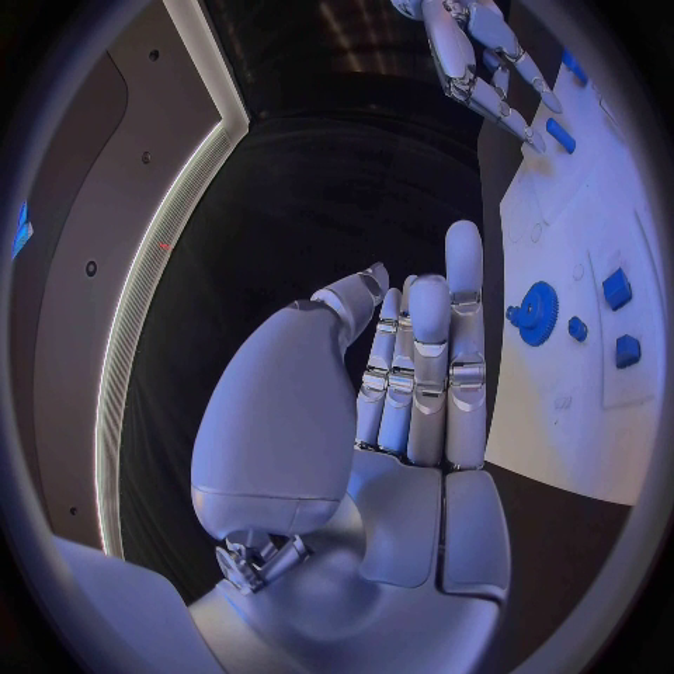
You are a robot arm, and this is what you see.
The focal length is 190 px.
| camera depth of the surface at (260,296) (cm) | 68.0 |
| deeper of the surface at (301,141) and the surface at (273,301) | surface at (301,141) |
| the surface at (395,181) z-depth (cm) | 68.4 |
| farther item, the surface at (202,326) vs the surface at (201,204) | surface at (201,204) |
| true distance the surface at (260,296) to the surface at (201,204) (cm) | 83.7 |
